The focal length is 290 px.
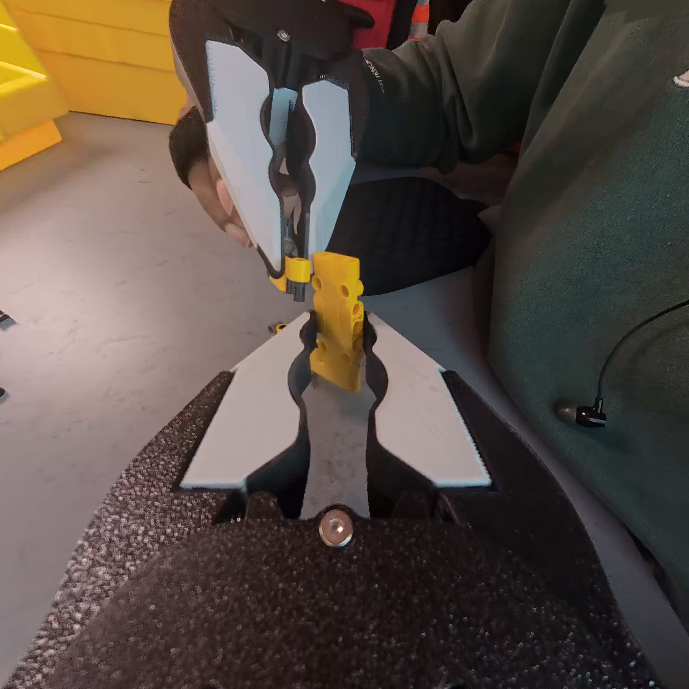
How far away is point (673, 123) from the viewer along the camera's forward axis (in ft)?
0.417

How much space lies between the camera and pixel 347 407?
0.184m

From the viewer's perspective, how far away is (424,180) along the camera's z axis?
299 millimetres

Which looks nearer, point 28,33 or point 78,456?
point 78,456

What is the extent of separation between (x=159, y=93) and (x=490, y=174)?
0.391m

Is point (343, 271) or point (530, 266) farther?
point (530, 266)

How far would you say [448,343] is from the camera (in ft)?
0.731

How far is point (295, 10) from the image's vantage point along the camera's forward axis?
138 millimetres

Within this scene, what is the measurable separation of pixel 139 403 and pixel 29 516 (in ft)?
0.203

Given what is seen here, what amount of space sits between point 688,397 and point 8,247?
16.51 inches

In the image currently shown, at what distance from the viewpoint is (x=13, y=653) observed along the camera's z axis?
0.365ft

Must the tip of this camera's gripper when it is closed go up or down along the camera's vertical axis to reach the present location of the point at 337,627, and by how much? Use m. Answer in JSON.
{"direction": "down", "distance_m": 0.055}

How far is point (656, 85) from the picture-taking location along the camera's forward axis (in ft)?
0.443

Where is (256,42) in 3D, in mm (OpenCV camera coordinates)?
(-41, -139, 133)

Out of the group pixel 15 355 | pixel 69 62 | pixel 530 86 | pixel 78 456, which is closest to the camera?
pixel 78 456

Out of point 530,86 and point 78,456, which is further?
point 530,86

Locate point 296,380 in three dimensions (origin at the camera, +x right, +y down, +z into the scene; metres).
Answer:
(-0.016, 0.012, 0.095)

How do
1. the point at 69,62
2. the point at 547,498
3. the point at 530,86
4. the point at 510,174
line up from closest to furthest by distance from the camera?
the point at 547,498 < the point at 530,86 < the point at 69,62 < the point at 510,174

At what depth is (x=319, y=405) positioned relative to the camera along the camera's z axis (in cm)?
18.2

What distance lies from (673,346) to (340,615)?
18.1cm

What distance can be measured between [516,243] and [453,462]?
0.615 feet

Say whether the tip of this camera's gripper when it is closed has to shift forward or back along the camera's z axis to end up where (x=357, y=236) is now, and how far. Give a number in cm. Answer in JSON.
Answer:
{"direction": "forward", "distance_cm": 9.0}

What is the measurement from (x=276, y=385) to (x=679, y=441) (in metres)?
0.193

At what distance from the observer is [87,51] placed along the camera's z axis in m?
0.270

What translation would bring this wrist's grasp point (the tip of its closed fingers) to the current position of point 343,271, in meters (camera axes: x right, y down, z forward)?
(0.000, -0.014, -0.042)

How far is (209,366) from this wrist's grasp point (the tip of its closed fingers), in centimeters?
9.7

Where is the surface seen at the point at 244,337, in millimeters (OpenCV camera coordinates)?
(-69, -5, 200)
